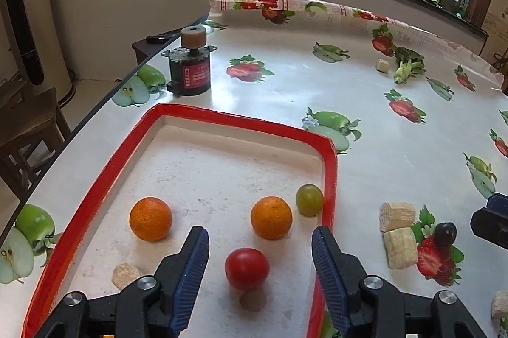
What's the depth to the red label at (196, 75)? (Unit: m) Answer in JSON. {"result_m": 0.323}
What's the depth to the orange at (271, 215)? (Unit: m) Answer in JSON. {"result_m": 0.200}
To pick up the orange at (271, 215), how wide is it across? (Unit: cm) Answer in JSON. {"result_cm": 3.3}
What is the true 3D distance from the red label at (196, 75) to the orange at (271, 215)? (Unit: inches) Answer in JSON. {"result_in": 8.7}
